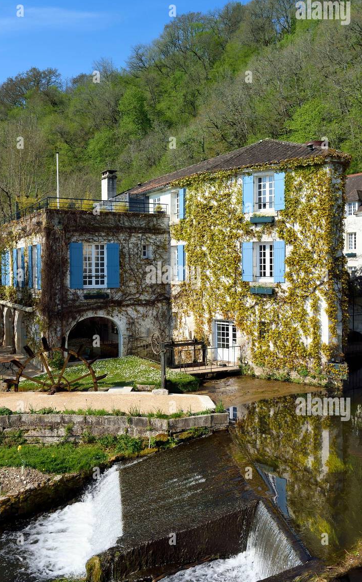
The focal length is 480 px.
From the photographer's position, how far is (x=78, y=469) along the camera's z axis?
1128 cm

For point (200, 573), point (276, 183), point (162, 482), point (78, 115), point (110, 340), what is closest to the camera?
point (200, 573)

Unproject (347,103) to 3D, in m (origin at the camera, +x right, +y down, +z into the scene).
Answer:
(12.98, -14.67, 38.31)

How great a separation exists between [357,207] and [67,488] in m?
29.1

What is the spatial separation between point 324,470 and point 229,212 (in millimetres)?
11924

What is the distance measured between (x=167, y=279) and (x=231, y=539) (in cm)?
1548

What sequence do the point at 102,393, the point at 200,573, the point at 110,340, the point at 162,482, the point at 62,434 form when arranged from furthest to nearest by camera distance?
the point at 110,340
the point at 102,393
the point at 62,434
the point at 162,482
the point at 200,573

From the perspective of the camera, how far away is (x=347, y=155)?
18.1 metres

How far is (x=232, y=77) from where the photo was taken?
177 feet

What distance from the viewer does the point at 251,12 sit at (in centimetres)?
5916

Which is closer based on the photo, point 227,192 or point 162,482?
point 162,482

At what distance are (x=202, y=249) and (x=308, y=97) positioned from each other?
2637 cm

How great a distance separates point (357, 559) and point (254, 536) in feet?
5.87

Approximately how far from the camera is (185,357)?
2112 cm

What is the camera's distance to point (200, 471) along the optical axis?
10816mm

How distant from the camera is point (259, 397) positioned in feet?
54.5

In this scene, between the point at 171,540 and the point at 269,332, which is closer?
the point at 171,540

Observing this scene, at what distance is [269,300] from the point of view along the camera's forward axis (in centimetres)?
1940

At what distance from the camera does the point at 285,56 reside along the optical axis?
145ft

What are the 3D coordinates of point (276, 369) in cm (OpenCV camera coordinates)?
(382, 312, 1926)

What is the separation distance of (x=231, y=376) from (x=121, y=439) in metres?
8.22

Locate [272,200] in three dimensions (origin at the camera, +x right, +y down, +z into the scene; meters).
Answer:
(3.65, -3.59, 19.44)
